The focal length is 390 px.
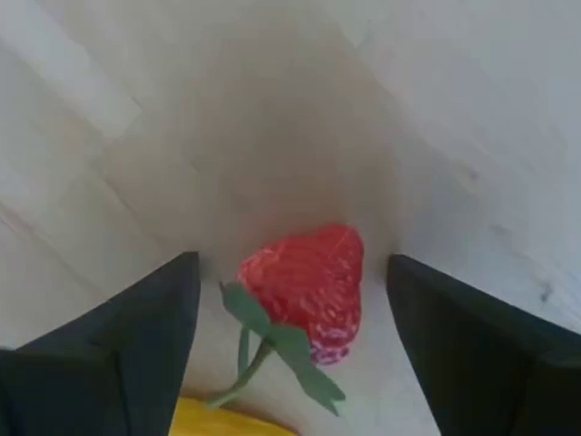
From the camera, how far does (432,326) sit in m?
0.087

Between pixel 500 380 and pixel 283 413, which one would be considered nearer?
pixel 500 380

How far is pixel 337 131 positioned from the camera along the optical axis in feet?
0.341

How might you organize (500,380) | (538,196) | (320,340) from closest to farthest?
(500,380) < (320,340) < (538,196)

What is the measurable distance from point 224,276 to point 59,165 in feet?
0.177

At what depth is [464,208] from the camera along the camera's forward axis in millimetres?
113

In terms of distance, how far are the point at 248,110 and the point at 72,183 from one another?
5.1 centimetres

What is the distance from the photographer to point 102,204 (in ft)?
0.341

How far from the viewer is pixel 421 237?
4.51 inches

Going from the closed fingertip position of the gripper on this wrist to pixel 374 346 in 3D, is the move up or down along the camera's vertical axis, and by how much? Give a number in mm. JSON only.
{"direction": "down", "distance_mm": 21}

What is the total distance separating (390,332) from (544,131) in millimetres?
69

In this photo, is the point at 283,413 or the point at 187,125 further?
the point at 283,413

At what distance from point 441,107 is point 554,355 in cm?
6.5

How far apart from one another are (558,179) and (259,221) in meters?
0.082

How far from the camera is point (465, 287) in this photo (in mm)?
89

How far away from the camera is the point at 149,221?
0.107m

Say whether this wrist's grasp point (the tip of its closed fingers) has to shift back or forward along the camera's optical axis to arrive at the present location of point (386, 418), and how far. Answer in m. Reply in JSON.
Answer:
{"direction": "forward", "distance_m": 0.023}

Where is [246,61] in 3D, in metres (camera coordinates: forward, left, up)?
(0.097, 0.011, 0.039)

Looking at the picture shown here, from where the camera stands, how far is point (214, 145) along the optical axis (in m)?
0.103

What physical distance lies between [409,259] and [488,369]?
3.9 cm

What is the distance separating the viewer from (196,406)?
0.118 meters

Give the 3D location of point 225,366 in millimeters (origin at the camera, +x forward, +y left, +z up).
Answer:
(122, 20, -46)

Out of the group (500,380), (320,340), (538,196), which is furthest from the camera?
(538,196)

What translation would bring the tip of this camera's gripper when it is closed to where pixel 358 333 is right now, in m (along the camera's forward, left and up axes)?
(0.013, -0.019, -0.017)

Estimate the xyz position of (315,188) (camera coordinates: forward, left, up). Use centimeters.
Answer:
(10.8, -0.6, 0.8)

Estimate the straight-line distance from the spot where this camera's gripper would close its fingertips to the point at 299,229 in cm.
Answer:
1.6

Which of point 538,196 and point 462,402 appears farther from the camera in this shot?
point 538,196
